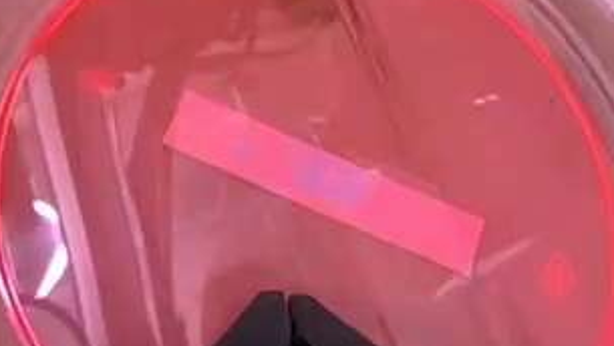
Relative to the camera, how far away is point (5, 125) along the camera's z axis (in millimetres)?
107

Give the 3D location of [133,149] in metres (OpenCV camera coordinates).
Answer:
(-0.030, -0.004, 0.110)

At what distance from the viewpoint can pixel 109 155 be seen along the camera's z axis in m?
0.109

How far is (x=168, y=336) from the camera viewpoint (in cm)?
10.2

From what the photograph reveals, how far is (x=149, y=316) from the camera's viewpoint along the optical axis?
0.335 ft

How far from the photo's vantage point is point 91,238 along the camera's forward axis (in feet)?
0.342

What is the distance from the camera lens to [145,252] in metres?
0.105

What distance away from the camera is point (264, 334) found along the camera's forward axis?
3.36 inches

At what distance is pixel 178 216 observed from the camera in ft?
0.355

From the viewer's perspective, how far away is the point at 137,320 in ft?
0.333
